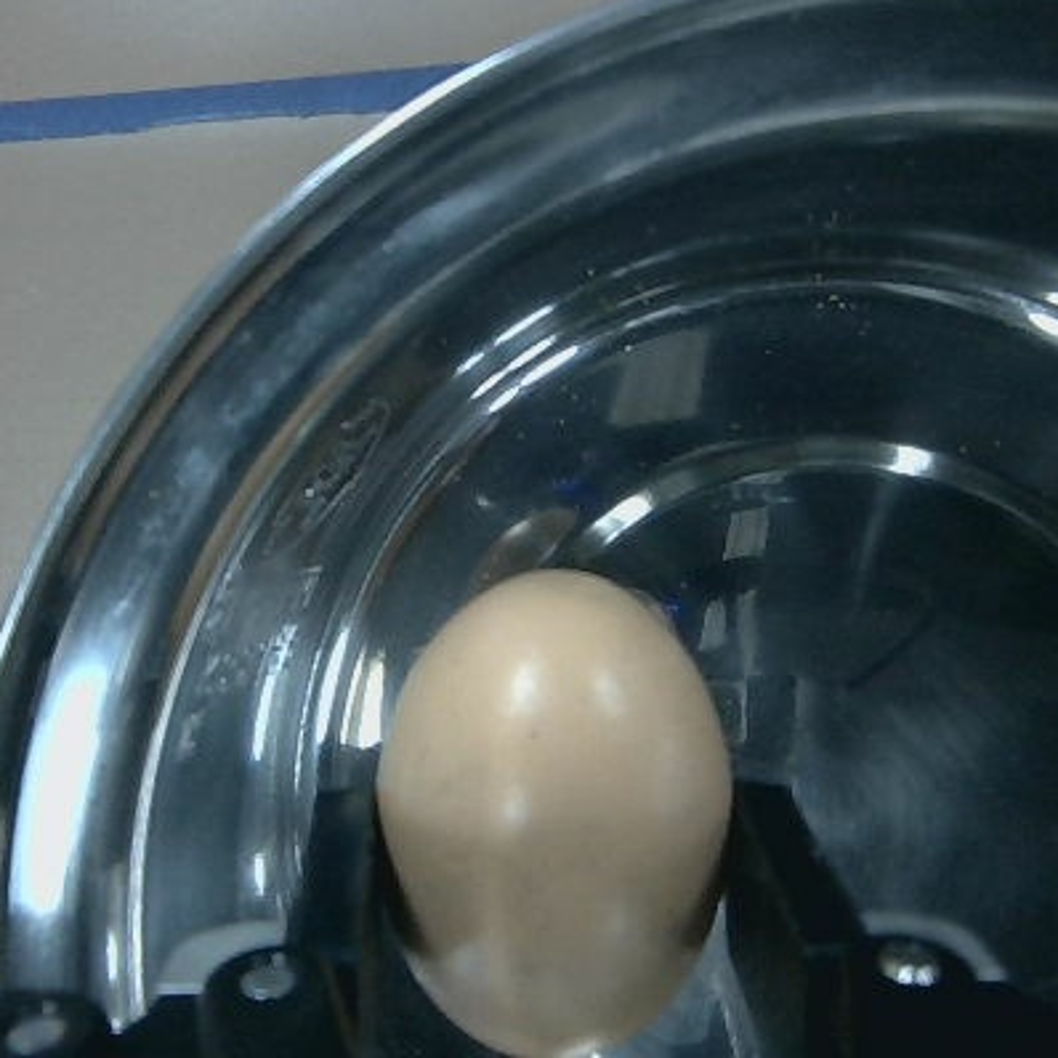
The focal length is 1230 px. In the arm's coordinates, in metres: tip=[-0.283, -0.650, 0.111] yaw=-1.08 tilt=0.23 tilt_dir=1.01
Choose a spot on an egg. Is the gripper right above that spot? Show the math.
Egg: pixel (556, 758)
Going straight down, the gripper lands at: (549, 865)
Gap right in the image: about 0.002 m
Gap up in the image: about 0.017 m
Image right, in the arm's axes = (cos(yaw), sin(yaw)) = (cos(-1.08), sin(-1.08)) = (0.471, -0.882)
Image up, in the arm's axes = (-sin(yaw), cos(yaw)) = (0.882, 0.471)
Move = gap right * image right + gap up * image up = 0.002 * (0.471, -0.882) + 0.017 * (0.882, 0.471) = (0.016, 0.006) m
Target = tip + move = (-0.283, -0.650) + (0.016, 0.006) = (-0.267, -0.644) m
Length of the move = sqrt(0.016^2 + 0.006^2) = 0.017 m
Lined up (within 0.02 m)? 0.017 < 0.02, so yes
